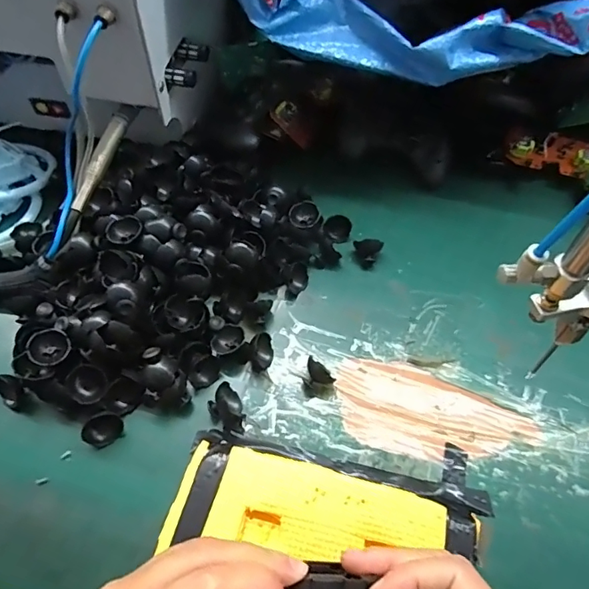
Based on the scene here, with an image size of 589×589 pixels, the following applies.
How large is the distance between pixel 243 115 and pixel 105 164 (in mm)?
138

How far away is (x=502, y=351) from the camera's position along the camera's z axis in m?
0.403

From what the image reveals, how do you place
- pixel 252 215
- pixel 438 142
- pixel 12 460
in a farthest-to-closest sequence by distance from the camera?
1. pixel 438 142
2. pixel 252 215
3. pixel 12 460

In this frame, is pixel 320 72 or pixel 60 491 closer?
pixel 60 491

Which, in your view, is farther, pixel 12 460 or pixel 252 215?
pixel 252 215

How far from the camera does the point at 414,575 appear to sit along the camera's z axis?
0.220m

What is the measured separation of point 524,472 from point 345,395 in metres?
0.137

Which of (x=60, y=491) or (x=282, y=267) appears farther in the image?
(x=282, y=267)

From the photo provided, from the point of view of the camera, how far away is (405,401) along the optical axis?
0.375m

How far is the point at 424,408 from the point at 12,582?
299 millimetres

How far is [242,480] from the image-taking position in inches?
12.68

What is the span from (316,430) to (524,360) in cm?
18.3

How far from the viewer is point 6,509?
1.076ft

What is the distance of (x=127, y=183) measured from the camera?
0.429 metres

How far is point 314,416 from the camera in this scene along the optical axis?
365mm

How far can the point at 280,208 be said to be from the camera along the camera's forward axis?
1.472ft

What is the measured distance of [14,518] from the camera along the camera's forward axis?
32.5 centimetres

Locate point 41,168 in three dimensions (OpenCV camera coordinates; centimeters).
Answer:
(-25.1, -12.5, 48.5)

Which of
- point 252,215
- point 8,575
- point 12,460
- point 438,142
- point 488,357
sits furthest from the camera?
point 438,142

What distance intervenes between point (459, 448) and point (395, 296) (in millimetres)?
135

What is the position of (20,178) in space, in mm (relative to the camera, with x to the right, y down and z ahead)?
(-264, -112, 472)

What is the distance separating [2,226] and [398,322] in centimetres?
37.5

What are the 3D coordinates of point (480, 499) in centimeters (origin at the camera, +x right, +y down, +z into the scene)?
(12.9, 14.2, 33.9)
